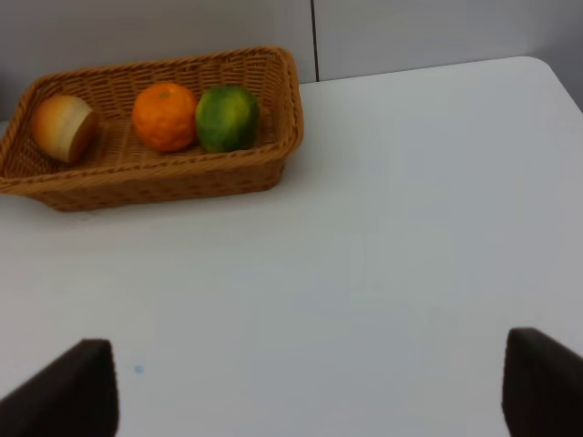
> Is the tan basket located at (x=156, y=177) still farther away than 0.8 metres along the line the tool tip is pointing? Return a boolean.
false
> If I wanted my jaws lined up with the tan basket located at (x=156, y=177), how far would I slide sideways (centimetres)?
I'd say 12.7 centimetres to the left.
